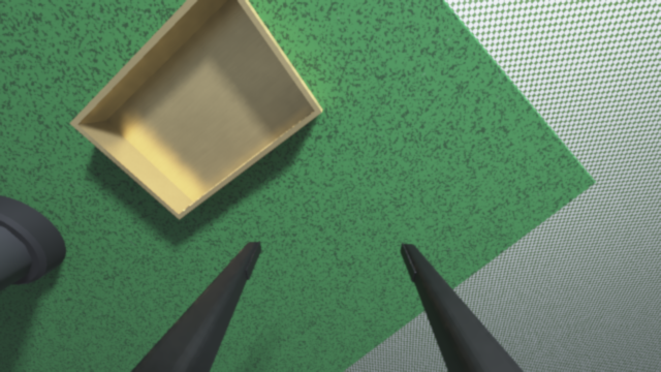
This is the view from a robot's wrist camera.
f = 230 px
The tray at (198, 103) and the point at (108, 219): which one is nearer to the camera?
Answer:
The tray at (198, 103), by the look of it.
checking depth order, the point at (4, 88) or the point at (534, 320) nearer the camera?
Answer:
Closer: the point at (4, 88)
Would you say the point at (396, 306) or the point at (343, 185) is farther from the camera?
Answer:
The point at (396, 306) is farther.
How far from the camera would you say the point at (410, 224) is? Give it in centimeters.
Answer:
The camera is 22.0 cm from the point at (410, 224).
